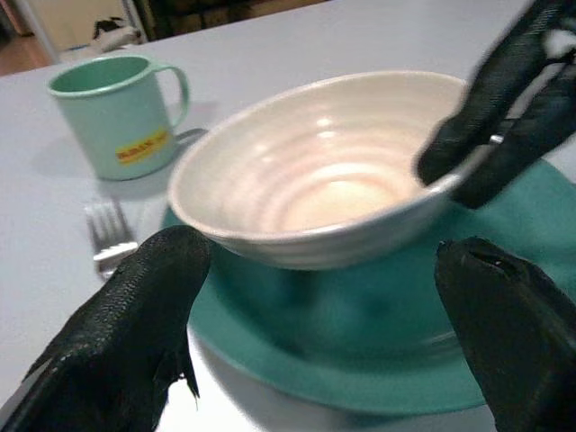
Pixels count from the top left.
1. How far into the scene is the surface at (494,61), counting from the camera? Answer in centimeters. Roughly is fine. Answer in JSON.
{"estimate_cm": 13}
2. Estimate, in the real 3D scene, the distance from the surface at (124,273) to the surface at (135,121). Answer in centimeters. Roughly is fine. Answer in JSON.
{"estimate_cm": 24}
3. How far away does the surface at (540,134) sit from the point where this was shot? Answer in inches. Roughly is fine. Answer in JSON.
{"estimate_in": 4}
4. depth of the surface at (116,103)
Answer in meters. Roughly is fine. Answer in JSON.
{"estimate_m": 0.26}
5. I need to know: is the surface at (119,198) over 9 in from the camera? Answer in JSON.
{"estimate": true}
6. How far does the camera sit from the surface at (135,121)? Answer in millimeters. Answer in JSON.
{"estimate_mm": 275}
